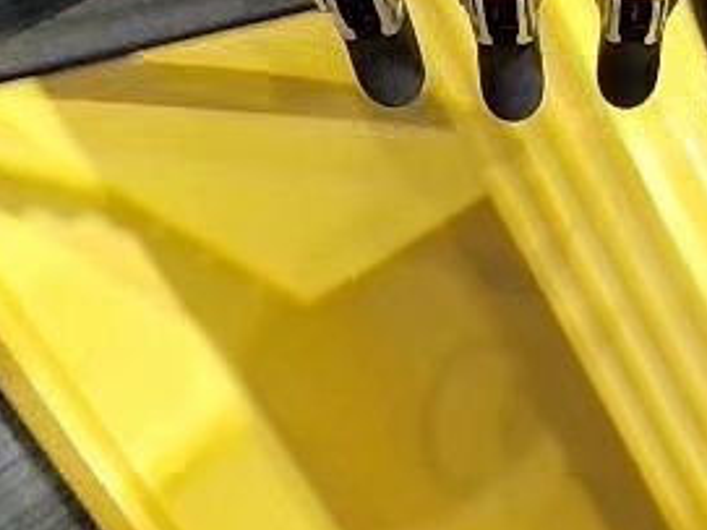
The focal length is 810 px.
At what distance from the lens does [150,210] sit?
47.4 cm

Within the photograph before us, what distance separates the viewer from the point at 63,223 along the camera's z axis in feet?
1.473

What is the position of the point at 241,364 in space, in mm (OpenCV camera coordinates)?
(-59, 55, 472)

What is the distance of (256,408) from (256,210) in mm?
118

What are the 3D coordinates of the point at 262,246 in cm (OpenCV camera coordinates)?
(-5.1, -1.0, 50.2)

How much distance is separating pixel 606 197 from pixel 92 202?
1.120 ft

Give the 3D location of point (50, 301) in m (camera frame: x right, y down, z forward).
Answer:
(-0.140, 0.019, 0.432)

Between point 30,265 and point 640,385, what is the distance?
331 millimetres

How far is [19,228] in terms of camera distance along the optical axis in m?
0.436

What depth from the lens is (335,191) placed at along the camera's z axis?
54.1 cm

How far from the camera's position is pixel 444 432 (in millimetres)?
530

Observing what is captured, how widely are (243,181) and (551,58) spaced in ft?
1.151

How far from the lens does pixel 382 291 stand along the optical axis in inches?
21.16

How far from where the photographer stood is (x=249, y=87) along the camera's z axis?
534 mm

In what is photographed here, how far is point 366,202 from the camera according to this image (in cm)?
55.3

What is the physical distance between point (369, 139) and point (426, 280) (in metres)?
0.103

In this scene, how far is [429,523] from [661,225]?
37.8 centimetres

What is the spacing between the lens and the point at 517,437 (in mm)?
562
